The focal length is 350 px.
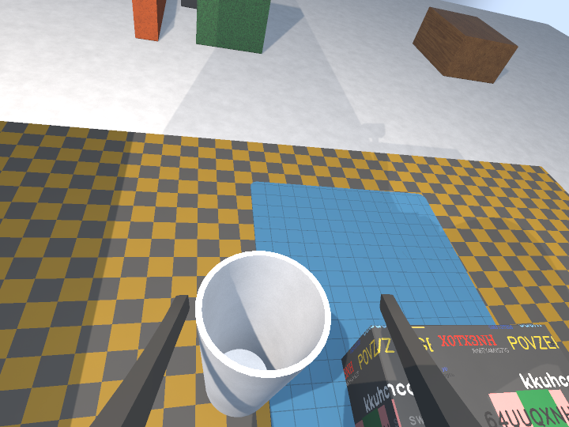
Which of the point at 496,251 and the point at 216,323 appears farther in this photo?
the point at 496,251

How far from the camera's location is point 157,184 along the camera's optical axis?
14.41 inches

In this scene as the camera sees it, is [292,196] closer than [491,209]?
Yes

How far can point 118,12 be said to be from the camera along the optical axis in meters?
2.080

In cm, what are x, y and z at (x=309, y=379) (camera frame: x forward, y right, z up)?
(26.3, 1.9, -12.5)

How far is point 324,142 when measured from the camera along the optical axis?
159.8 cm

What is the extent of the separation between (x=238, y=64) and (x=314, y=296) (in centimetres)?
198.6

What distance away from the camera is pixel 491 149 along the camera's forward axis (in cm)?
191.1

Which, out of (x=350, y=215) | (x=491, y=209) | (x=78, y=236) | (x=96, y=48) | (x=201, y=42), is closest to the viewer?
(x=78, y=236)

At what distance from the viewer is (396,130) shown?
1.821 meters

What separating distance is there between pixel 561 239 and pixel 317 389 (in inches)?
15.70

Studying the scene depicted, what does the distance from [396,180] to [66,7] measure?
2.336 metres

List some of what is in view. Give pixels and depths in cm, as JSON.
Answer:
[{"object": "cup", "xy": [258, 328], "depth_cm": 24.3}]

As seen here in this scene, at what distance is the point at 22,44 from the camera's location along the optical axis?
5.295ft

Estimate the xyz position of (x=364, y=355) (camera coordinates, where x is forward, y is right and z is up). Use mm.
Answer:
(240, 55, -98)

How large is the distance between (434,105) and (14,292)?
230.7 centimetres

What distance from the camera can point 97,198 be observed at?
336 millimetres

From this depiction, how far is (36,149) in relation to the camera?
36.3 cm
